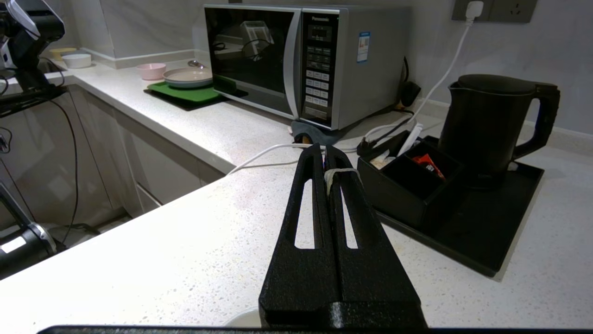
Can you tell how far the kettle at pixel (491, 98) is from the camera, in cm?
It's 48.3 cm away.
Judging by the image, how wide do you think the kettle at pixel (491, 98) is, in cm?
18.1 cm
